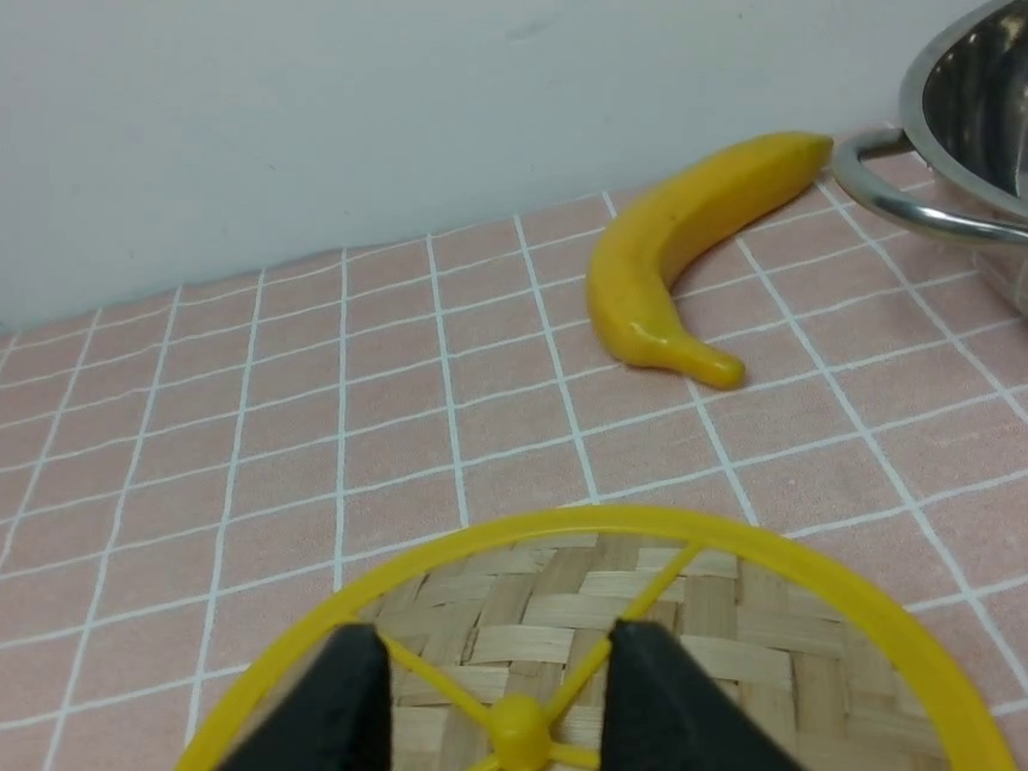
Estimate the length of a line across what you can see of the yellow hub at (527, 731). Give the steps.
Real size ~ 1.4 cm
Edges: (490, 736), (549, 729)
Size in pixels = sqrt((549 - 490)**2 + (736 - 729)**2) = 59 px
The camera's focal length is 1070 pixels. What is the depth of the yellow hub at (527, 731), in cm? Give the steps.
Distance from the camera = focal length * real size / size in pixels = 1070 * 1.4 / 59 = 25.4 cm
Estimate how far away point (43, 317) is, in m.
0.552
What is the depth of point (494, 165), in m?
0.524
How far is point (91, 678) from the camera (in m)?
0.340
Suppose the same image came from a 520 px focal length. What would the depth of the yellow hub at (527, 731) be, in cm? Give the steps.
Distance from the camera = focal length * real size / size in pixels = 520 * 1.4 / 59 = 12.3 cm
